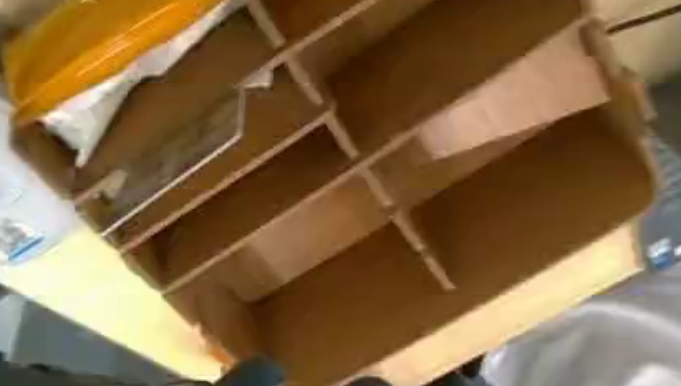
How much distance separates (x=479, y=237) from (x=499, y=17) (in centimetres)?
9.9

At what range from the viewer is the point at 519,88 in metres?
0.296

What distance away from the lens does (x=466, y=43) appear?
28.3 centimetres

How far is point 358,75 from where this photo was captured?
11.90 inches

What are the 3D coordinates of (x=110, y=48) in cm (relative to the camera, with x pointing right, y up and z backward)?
(-8.3, 5.1, -26.2)

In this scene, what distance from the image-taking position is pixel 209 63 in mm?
271

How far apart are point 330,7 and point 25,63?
4.80 inches

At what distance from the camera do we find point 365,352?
324 mm

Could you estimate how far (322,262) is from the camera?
36.1 cm

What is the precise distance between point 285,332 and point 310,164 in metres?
0.099

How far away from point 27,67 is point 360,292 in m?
0.174

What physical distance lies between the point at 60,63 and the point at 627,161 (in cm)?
23.4

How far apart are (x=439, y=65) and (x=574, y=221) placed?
91 millimetres

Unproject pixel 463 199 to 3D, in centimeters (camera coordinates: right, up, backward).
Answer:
(5.8, -0.4, -34.1)

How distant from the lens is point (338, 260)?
1.170ft

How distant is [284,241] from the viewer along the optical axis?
13.69 inches

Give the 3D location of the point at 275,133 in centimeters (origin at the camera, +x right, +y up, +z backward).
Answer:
(-2.4, 2.2, -27.4)

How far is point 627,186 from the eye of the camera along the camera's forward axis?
12.03 inches
